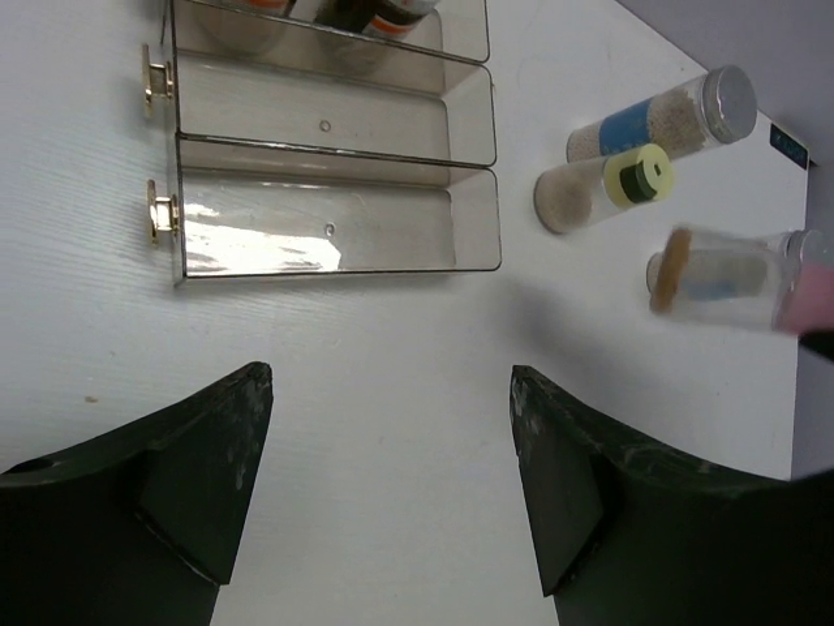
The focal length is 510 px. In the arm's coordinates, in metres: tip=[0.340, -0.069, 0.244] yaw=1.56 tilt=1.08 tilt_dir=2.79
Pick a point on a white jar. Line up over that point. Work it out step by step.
White jar: at (660, 119)
Spot straight below the gripper: (224, 370)
Offset right in the image ≈ 0.315 m
Offset up in the image ≈ 0.206 m
Image right, in the arm's axes = (cos(yaw), sin(yaw)) = (cos(1.56), sin(1.56)) = (0.011, 1.000)
Image up, in the arm's axes = (-sin(yaw), cos(yaw)) = (-1.000, 0.011)
Move = offset right × image right + offset up × image up = 0.315 × (0.011, 1.000) + 0.206 × (-1.000, 0.011) = (-0.203, 0.317) m
New position = tip + move = (0.340, -0.069) + (-0.203, 0.317) = (0.137, 0.248) m
Length of the move = √((-0.203)² + 0.317²) = 0.376 m
Lined up before moving (within 0.02 m)? 0.376 ≥ 0.02, so no
